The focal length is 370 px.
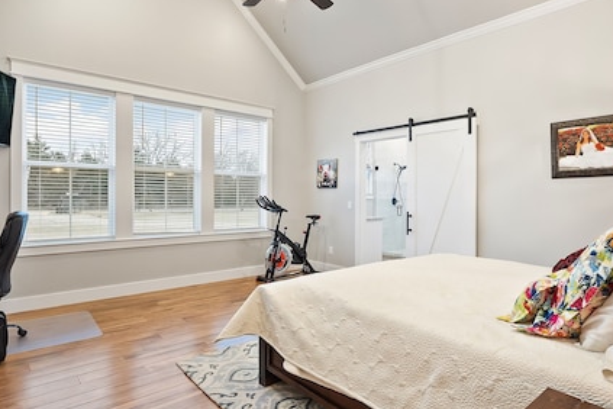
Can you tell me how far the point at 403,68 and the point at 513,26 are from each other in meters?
1.41

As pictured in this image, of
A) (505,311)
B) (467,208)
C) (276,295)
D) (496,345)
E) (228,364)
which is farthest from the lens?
(467,208)

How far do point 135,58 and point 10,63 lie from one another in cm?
120

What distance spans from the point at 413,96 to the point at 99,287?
14.6 ft

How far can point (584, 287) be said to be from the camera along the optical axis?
1.38m

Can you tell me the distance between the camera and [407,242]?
4.84 m

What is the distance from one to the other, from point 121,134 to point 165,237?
1.38 meters

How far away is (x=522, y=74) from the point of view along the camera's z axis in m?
3.67

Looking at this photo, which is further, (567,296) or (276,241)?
(276,241)

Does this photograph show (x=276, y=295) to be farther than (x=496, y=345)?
Yes

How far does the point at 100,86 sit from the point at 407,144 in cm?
377

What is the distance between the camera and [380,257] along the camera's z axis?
18.9 feet

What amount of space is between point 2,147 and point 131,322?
221 centimetres

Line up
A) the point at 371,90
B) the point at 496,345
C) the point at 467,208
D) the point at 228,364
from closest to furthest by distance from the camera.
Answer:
1. the point at 496,345
2. the point at 228,364
3. the point at 467,208
4. the point at 371,90

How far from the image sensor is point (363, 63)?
207 inches

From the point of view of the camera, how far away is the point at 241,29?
5.47 meters

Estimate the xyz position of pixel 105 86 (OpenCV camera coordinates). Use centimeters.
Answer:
(-232, -138, 440)

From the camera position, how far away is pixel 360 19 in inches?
183

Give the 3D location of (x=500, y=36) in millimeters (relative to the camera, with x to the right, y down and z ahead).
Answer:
(2078, -1791, 3826)

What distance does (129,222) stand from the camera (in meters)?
4.65

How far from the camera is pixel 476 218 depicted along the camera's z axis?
4054 millimetres

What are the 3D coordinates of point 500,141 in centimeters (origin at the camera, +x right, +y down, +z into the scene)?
(208, -68, 385)

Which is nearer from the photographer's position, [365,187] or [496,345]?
[496,345]
